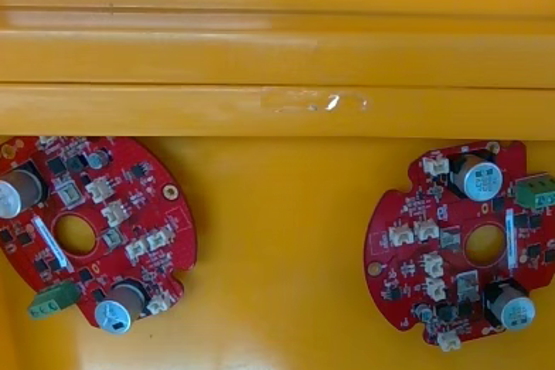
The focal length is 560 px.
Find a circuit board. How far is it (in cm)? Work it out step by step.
Pixel: (416, 257)
Edge pixels: (372, 296), (524, 207)
Apparent span = sqrt((524 - 372)^2 + (296 - 207)^2) = 176 px
Real span: about 7.5 cm
Depth = focal length * real span / apparent span = 560 * 7.5 / 176 = 23.9 cm
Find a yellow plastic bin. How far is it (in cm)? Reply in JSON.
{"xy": [289, 4], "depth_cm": 21.3}
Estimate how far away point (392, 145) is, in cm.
23.1
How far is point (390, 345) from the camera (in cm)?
26.5
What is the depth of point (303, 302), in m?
0.26
